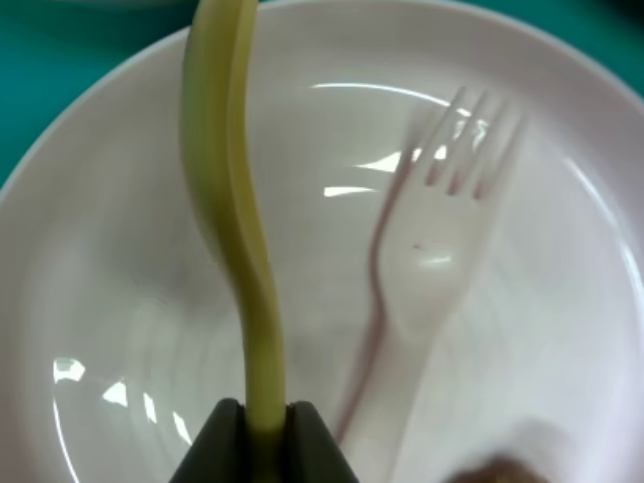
more distant of the spot at pixel (19, 87) / the spot at pixel (542, 332) = spot at pixel (542, 332)
camera-to-spot at pixel (432, 469) distance (centimeters) = 14.5
the round pale pinkish-white plate at (63, 353) depth value (centimeters) = 12.5
depth reading for the spot at pixel (172, 373) (centimeters) = 13.2
the round pale pinkish-white plate at (63, 353) distance from the spot at pixel (299, 280) (centimeters) = 6.4
the spot at pixel (299, 280) depth from viewpoint (centimeters) = 13.3
